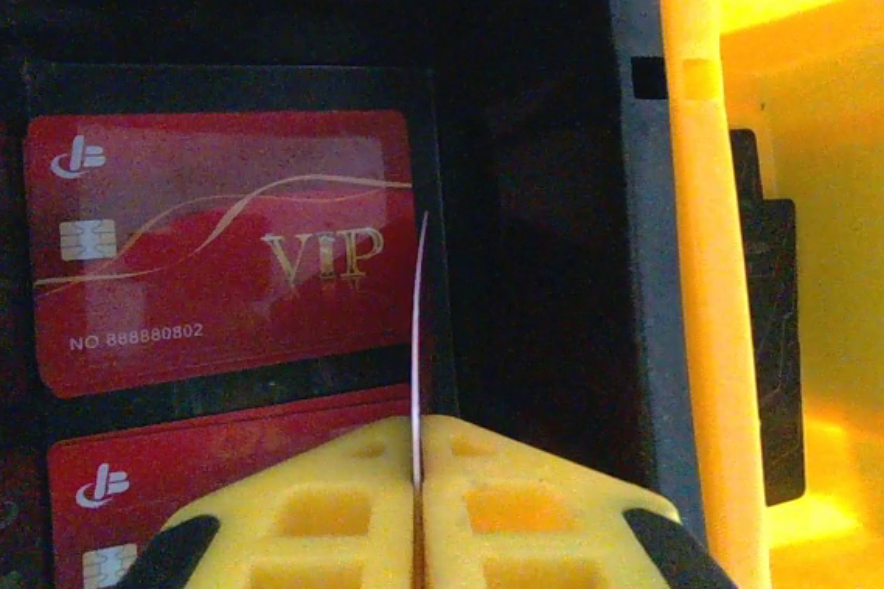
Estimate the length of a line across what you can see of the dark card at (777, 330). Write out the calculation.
True size ~ 9.8 cm
Opposite edges: (765, 198), (794, 498)
Size in the image = sqrt((794 - 765)**2 + (498 - 198)**2) = 301 px
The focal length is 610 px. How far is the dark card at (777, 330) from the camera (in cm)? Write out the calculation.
Distance from the camera = focal length * true size / size in the image = 610 * 9.8 / 301 = 19.9 cm
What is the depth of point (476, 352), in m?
0.15
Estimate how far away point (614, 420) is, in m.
0.10
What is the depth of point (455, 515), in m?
0.06
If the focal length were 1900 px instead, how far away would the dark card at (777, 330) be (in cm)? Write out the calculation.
Distance from the camera = focal length * true size / size in the image = 1900 * 9.8 / 301 = 61.9 cm
